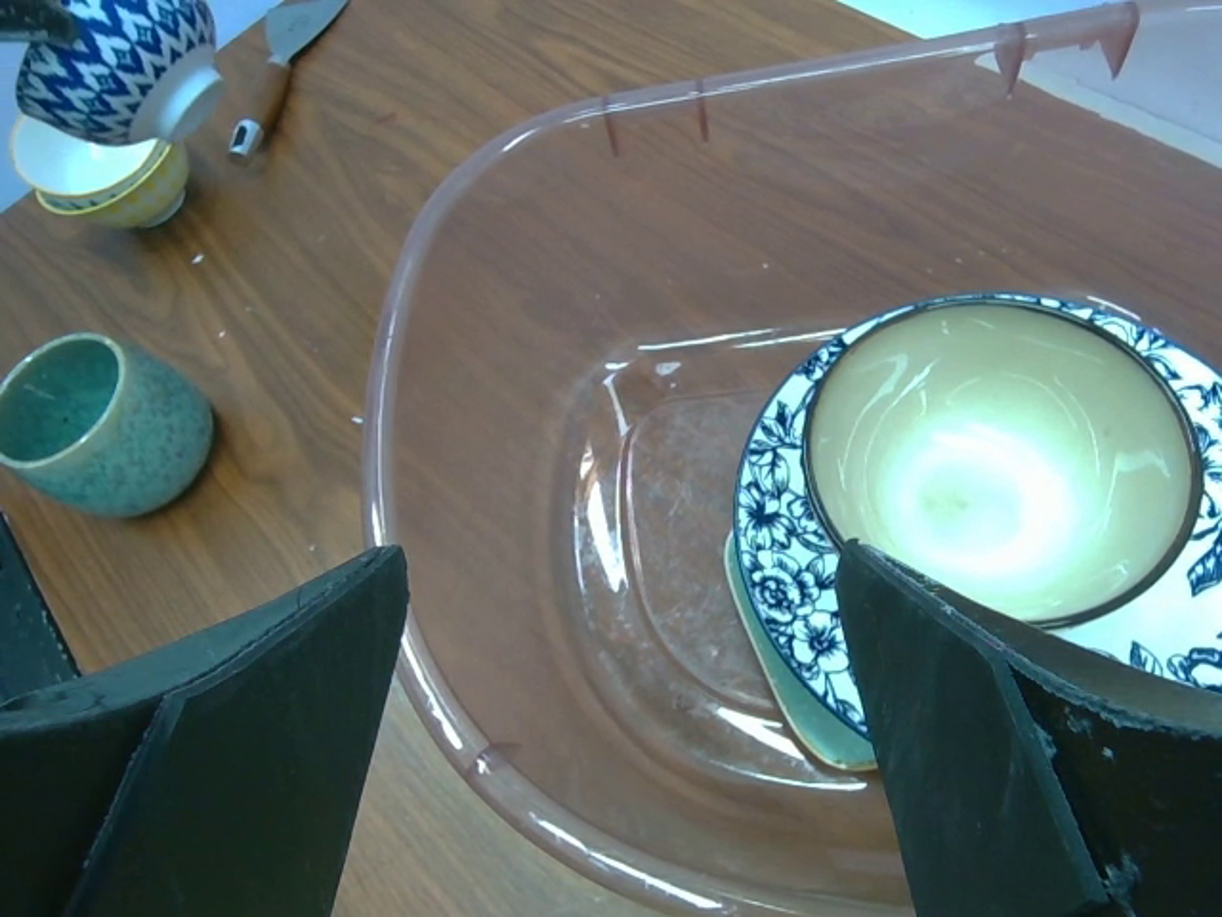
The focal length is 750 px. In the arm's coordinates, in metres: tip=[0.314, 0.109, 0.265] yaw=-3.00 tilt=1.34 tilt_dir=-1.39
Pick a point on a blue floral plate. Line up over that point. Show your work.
Blue floral plate: pixel (1169, 631)
Spot straight below the gripper: (722, 729)
Error right in the picture ≈ 0.176 m
Error up in the picture ≈ 0.020 m
Picture right, in the arm's axes = (cos(yaw), sin(yaw)) = (cos(-3.00), sin(-3.00)) = (-0.990, -0.141)
Picture up, in the arm's axes = (-sin(yaw), cos(yaw)) = (0.141, -0.990)
Move = error right × picture right + error up × picture up = 0.176 × (-0.990, -0.141) + 0.020 × (0.141, -0.990) = (-0.171, -0.045) m
Target = tip + move = (0.314, 0.109) + (-0.171, -0.045) = (0.143, 0.064) m
Length of the move = √((-0.171)² + (-0.045)²) = 0.177 m
Lined up to begin with (within 0.02 m)? 0.177 ≥ 0.02, so no
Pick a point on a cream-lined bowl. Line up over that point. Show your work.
Cream-lined bowl: pixel (1003, 447)
Spot straight below the gripper: (722, 729)
Error right in the picture ≈ 0.127 m
Error up in the picture ≈ 0.093 m
Picture right, in the arm's axes = (cos(yaw), sin(yaw)) = (cos(-3.00), sin(-3.00)) = (-0.990, -0.141)
Picture up, in the arm's axes = (-sin(yaw), cos(yaw)) = (0.141, -0.990)
Move = error right × picture right + error up × picture up = 0.127 × (-0.990, -0.141) + 0.093 × (0.141, -0.990) = (-0.113, -0.110) m
Target = tip + move = (0.314, 0.109) + (-0.113, -0.110) = (0.201, -0.001) m
Length of the move = √((-0.113)² + (-0.110)²) = 0.158 m
Lined up to begin with (within 0.02 m)? 0.158 ≥ 0.02, so no
